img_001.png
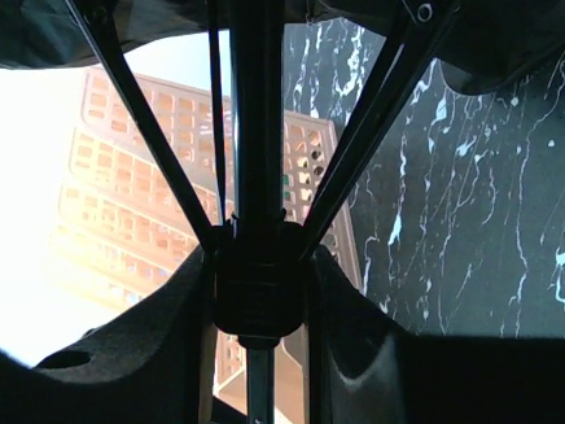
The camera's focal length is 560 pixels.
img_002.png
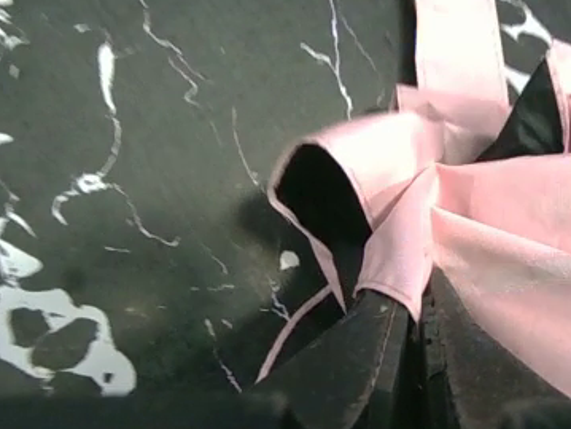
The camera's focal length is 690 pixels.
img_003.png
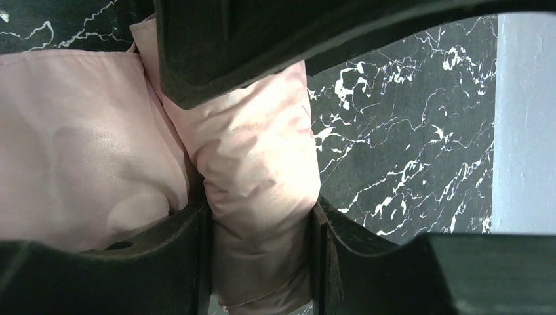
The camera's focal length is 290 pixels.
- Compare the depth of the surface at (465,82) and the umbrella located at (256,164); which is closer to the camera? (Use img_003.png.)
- the umbrella located at (256,164)
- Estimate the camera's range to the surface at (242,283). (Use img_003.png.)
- Roughly 11.2 cm from the viewpoint.
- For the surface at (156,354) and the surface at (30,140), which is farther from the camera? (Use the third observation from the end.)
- That would be the surface at (30,140).
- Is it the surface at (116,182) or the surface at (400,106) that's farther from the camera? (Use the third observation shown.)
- I'd go with the surface at (400,106).
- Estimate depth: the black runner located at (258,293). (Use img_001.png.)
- 13.0 cm.
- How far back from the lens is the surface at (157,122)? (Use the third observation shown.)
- 11.1 cm or so.
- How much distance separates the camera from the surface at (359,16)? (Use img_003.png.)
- 4.3 cm, roughly.
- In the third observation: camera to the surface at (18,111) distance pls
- 9.5 cm.
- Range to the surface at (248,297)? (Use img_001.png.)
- The surface at (248,297) sits about 13.0 cm away.
